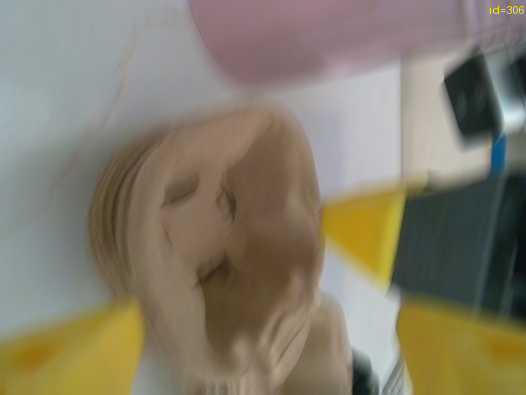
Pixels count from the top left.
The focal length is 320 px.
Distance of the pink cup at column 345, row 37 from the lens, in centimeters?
15.2 centimetres.
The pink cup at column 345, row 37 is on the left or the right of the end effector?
Pretty sure it's right.
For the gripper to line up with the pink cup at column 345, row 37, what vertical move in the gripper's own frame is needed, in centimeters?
7.4 centimetres up relative to the gripper axis.
